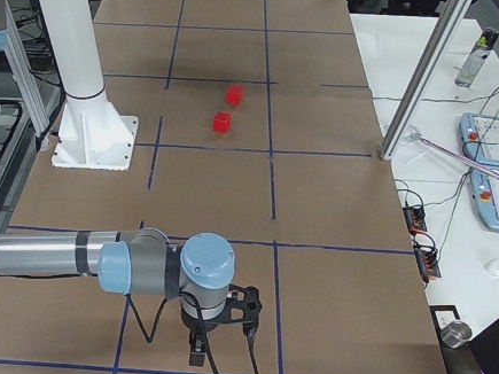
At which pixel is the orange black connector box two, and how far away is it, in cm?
(426, 255), 129.5 cm
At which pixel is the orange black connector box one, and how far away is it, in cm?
(414, 215), 138.5 cm
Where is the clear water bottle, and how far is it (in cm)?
(475, 61), 178.2 cm
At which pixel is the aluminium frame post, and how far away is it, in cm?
(459, 1), 101.8 cm
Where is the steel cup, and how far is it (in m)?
(455, 334), 1.089 m
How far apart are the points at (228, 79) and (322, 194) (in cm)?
67.9
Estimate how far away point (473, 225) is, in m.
1.416
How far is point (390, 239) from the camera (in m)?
1.251
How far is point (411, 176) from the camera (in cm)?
155.2
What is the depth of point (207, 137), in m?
1.506
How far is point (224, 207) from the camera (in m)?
1.318
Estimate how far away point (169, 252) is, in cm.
60.5
